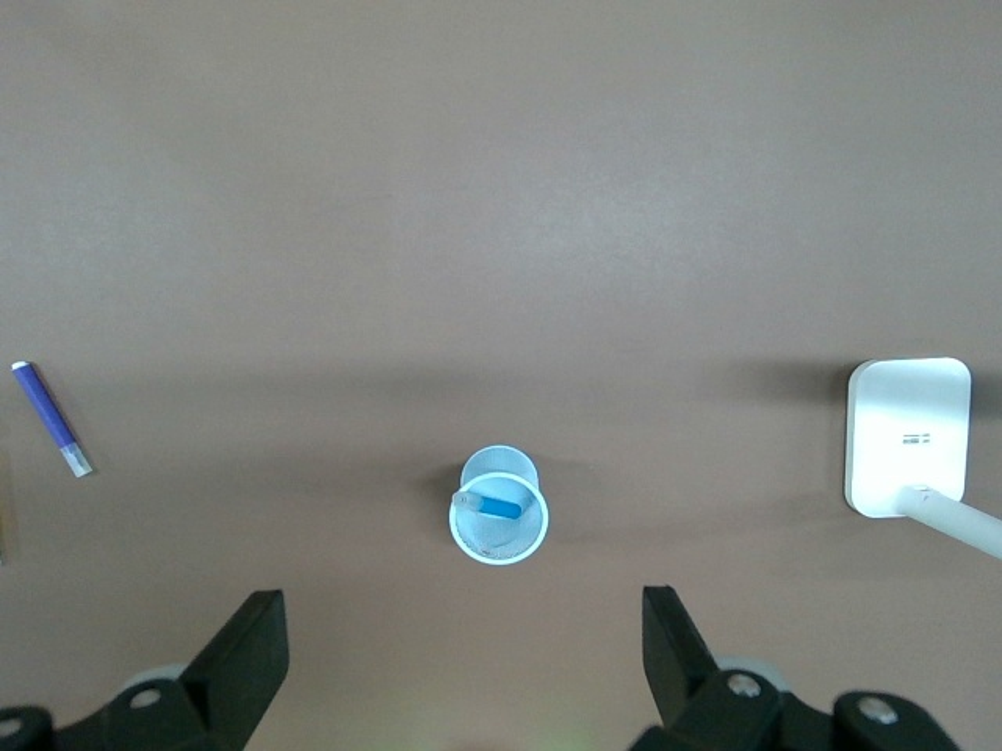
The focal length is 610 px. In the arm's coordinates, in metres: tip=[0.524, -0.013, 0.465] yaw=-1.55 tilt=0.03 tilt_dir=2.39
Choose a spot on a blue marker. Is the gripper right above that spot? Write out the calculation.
Blue marker: at (497, 507)
Spot straight below the gripper: (499, 373)
Error right in the picture ≈ -0.003 m
Error up in the picture ≈ -0.124 m
Picture right, in the arm's axes = (cos(yaw), sin(yaw)) = (cos(-1.55), sin(-1.55)) = (0.021, -1.000)
Picture up, in the arm's axes = (-sin(yaw), cos(yaw)) = (1.000, 0.021)
Move = error right * picture right + error up * picture up = -0.003 * (0.021, -1.000) + (-0.124) * (1.000, 0.021) = (-0.124, 0.000) m
New position = tip + move = (0.524, -0.013) + (-0.124, 0.000) = (0.400, -0.013) m
Length of the move = sqrt((-0.124)^2 + 0.000^2) = 0.124 m
Lined up (within 0.02 m)? 0.124 >= 0.02, so no
